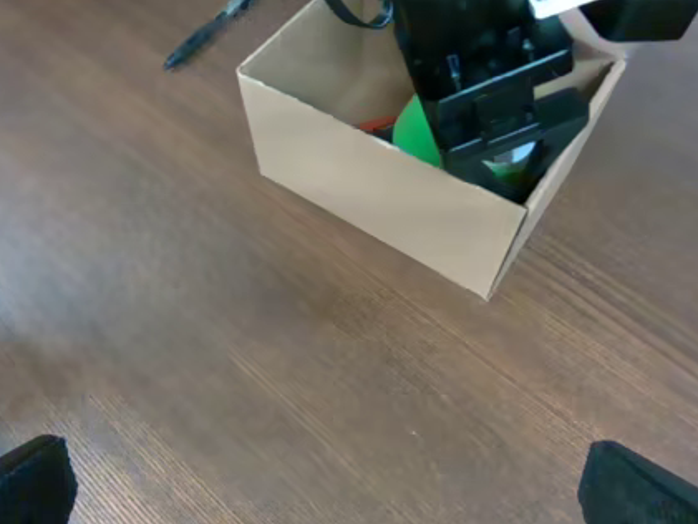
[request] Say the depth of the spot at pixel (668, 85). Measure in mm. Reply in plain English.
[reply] In camera coordinates, the spot at pixel (668, 85) has a depth of 456 mm.
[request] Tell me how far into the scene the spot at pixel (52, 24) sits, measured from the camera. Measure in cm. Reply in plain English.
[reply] Measured from the camera, the spot at pixel (52, 24) is 50.9 cm away.
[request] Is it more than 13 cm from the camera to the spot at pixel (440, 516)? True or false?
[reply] True.
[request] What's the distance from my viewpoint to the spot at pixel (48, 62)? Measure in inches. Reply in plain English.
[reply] The spot at pixel (48, 62) has a depth from the camera of 18.9 in.
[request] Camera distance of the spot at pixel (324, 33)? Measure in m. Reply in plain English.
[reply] The spot at pixel (324, 33) appears at a camera distance of 0.380 m.
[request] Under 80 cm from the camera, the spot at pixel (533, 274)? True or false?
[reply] True.
